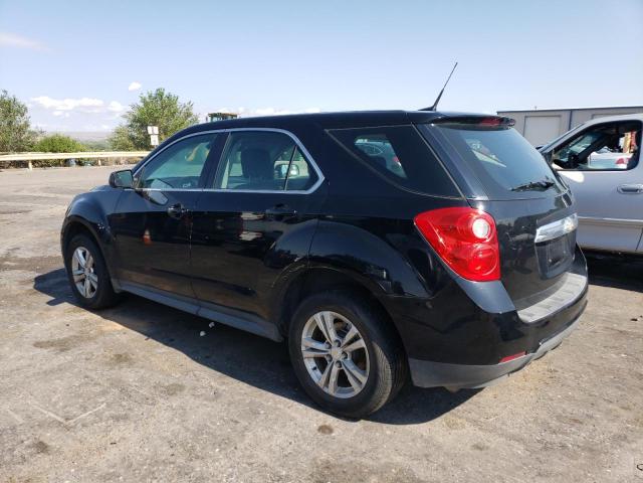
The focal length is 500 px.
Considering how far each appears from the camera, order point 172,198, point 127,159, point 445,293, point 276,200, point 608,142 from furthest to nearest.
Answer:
point 127,159 → point 608,142 → point 172,198 → point 276,200 → point 445,293

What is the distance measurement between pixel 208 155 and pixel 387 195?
5.59 feet

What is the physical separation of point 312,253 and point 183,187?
1.54 metres

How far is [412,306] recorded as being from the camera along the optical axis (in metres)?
2.62

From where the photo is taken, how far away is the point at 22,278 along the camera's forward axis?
6273mm

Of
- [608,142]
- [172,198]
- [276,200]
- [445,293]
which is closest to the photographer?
[445,293]

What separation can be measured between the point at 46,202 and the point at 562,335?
13522mm

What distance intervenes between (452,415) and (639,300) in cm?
326

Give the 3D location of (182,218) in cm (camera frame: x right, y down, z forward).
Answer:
(-106, -17, 384)

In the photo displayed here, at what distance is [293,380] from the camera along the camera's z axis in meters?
3.53

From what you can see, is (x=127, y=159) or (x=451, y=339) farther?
(x=127, y=159)

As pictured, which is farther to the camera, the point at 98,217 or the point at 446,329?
the point at 98,217

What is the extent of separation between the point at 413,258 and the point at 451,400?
1.20 m

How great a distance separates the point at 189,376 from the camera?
359 cm

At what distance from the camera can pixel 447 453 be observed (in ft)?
8.84

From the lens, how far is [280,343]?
4258mm

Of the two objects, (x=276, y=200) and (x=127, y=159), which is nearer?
(x=276, y=200)

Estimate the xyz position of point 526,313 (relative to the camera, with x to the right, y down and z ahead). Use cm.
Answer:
(109, 38, 267)

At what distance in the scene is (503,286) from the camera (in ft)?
8.51

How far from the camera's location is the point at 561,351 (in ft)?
13.0

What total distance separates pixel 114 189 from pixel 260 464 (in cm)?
306

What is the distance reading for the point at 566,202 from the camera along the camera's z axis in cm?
326

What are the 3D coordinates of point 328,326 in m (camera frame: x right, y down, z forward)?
(0.04, 0.51, 3.01)
